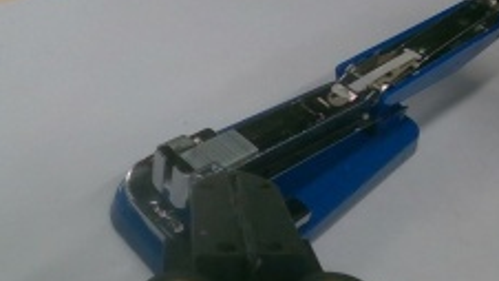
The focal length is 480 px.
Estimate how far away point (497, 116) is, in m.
0.235
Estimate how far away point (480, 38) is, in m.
0.219
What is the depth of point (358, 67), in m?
0.196
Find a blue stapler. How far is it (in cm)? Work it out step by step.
Location: (330, 140)
Endpoints: (301, 95), (352, 203)
Apparent span = √((352 − 301)² + (203 − 95)²) = 119 px
Real span ≈ 4.4 cm
Depth = focal length × real span / apparent span = 480 × 4.4 / 119 = 17.7 cm
